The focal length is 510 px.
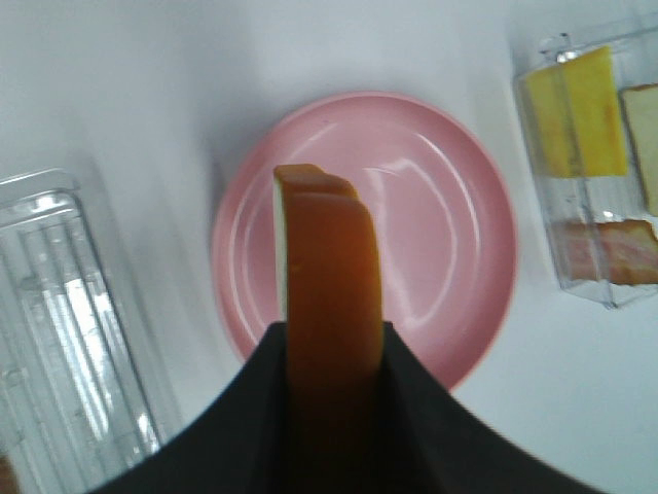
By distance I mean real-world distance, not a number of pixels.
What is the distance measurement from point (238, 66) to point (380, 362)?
264mm

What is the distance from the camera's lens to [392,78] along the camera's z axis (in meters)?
0.356

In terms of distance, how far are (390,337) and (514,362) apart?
322mm

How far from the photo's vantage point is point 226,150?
1.046 feet

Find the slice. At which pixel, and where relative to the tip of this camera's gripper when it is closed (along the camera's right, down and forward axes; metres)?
(330, 279), offset (0.001, -0.021, -0.027)

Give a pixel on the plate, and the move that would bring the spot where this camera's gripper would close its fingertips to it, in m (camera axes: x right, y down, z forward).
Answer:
[443,236], offset (0.083, -0.023, 0.240)

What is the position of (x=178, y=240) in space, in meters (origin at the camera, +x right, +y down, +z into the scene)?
(-0.090, 0.010, 0.309)

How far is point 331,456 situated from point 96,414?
25.1 cm

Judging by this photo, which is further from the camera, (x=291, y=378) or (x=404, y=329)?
(x=404, y=329)

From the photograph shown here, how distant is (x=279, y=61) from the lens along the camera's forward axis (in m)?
0.330

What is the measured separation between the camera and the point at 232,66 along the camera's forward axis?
320 millimetres

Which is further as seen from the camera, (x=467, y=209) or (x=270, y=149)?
(x=467, y=209)

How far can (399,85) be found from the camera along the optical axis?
35.8cm

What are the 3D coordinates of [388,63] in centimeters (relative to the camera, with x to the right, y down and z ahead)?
(4.3, -11.2, 35.5)

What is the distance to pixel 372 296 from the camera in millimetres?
96

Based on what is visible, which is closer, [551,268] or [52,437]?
[52,437]

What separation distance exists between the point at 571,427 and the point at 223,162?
0.339 meters

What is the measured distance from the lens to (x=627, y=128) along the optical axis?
1.369ft

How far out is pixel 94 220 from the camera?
29.4cm
